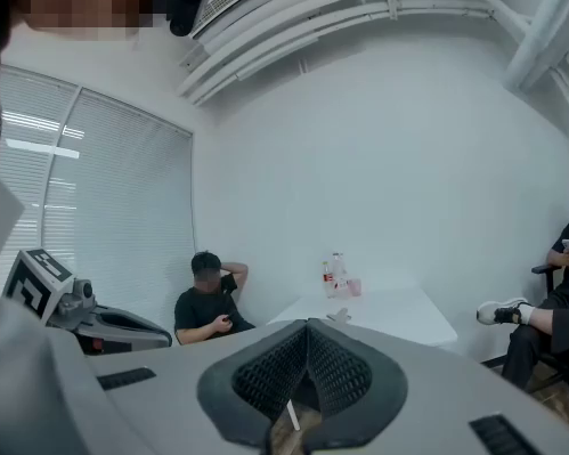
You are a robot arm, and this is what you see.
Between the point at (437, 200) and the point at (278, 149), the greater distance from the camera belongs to the point at (278, 149).
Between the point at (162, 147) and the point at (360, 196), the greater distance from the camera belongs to the point at (162, 147).
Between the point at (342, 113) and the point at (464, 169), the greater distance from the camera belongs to the point at (342, 113).
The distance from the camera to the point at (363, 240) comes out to 102.0 centimetres.
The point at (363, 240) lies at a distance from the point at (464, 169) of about 83.2 centimetres.
